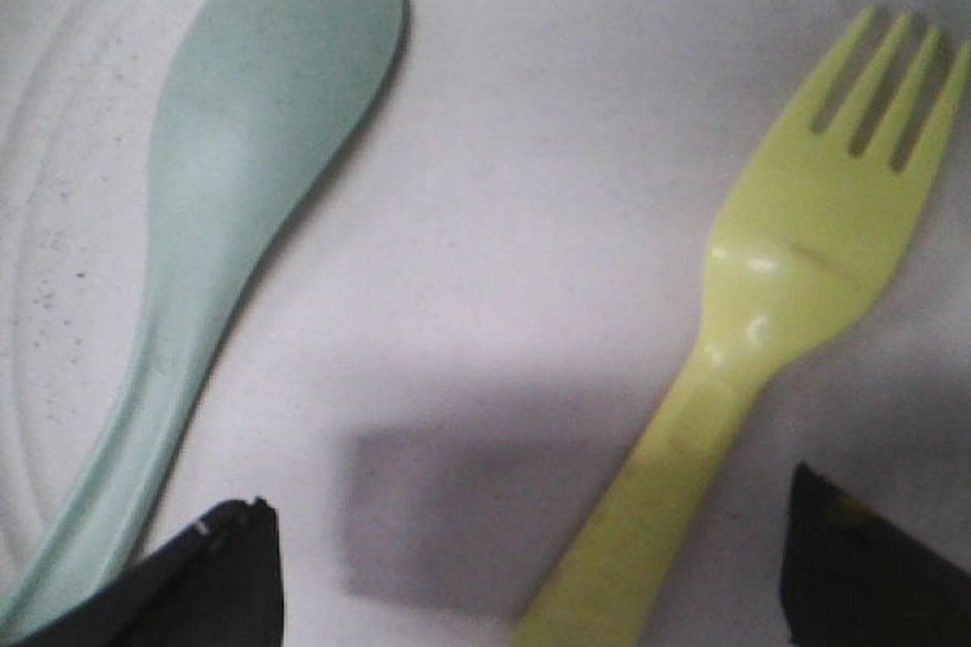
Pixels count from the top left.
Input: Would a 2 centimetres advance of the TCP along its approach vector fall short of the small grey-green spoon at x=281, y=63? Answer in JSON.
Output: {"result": true}
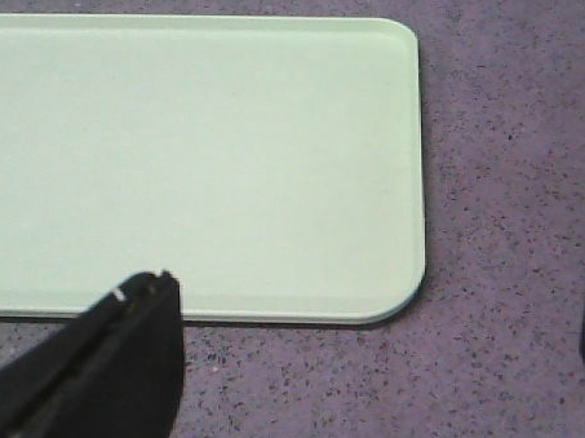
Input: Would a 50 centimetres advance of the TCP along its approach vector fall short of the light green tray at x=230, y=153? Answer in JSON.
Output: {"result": false}
